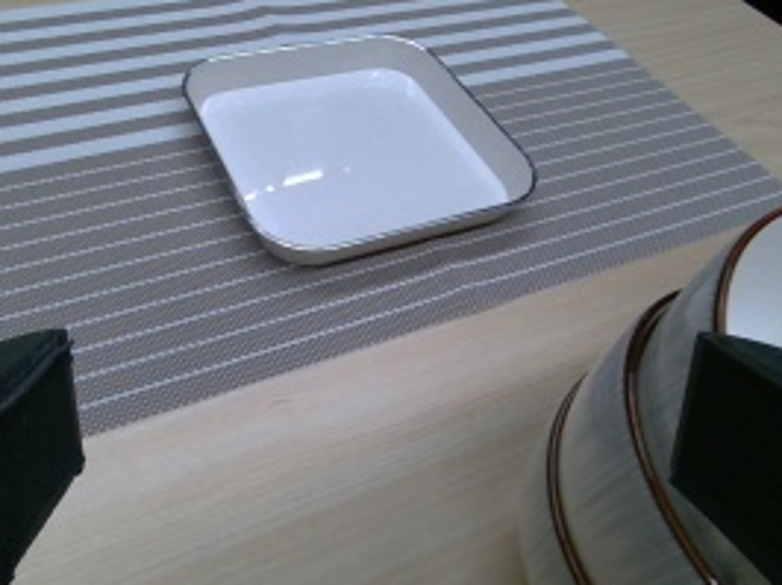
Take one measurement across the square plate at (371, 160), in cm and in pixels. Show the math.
Actual span: about 14.5 cm
Opposite edges: (226, 171), (480, 108)
Apparent span = sqrt((480 - 226)^2 + (171 - 108)^2) = 262 px
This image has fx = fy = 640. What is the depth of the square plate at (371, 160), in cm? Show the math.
Distance = focal length * actual span / apparent span = 640 * 14.5 / 262 = 35.4 cm
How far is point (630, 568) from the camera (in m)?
0.139
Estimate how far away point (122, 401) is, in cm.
24.1
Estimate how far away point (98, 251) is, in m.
0.283
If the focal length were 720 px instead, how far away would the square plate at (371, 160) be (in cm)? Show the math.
Distance = focal length * actual span / apparent span = 720 * 14.5 / 262 = 39.8 cm
